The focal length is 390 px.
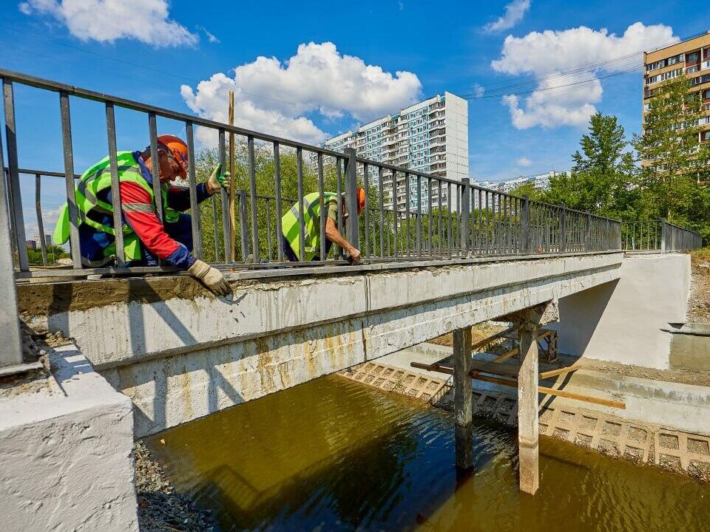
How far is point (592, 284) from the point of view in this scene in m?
9.57

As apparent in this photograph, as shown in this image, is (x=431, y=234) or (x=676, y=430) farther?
(x=676, y=430)

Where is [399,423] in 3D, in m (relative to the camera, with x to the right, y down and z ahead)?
(1.49, 4.97, 12.34)

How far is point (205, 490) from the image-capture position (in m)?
9.51

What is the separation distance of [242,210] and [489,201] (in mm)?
4178

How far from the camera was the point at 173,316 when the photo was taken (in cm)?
247

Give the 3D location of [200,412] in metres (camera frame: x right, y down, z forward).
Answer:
(-0.98, 0.95, 2.69)

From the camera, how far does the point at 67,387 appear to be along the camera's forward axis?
1437 millimetres

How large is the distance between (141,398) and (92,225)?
123cm

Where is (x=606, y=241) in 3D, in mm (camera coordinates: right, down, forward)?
(7666, -733, 11055)

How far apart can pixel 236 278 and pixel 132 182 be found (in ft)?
2.79

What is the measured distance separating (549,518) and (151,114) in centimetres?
967

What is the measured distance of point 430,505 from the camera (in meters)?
8.55

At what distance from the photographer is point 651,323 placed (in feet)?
37.1

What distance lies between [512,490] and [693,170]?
81.4 feet

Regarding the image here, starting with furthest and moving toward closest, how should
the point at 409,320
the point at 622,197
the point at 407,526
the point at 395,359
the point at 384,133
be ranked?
the point at 384,133 → the point at 622,197 → the point at 395,359 → the point at 407,526 → the point at 409,320

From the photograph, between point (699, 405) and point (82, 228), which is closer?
point (82, 228)

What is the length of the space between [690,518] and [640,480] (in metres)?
1.19

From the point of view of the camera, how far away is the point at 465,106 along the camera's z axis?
5585cm

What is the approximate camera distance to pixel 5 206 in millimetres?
1490

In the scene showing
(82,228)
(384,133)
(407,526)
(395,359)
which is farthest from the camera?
(384,133)

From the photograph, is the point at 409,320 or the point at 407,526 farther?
the point at 407,526

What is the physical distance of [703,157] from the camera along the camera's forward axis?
21.4 m
